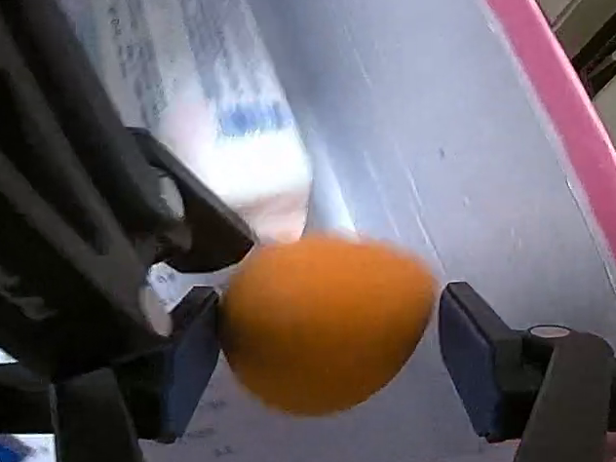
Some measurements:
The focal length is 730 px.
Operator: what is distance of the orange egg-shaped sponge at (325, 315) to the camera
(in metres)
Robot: 0.143 m.
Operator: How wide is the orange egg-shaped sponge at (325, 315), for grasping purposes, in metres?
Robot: 0.042 m.
